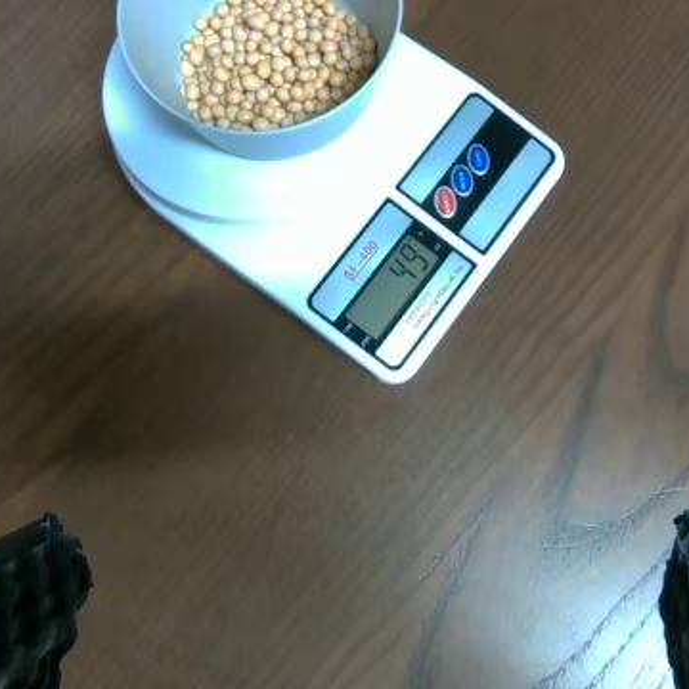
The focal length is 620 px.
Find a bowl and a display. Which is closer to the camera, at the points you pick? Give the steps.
Bowl: pixel (261, 146), depth ~ 26.6 cm
Display: pixel (408, 266), depth ~ 30.4 cm
Comparison: 26.6 < 30.4
Closer: bowl
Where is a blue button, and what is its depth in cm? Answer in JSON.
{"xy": [460, 178], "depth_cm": 31.2}
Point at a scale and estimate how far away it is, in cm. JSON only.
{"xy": [366, 228], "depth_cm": 30.4}
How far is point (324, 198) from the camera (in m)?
0.303
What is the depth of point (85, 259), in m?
0.323
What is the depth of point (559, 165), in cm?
31.8
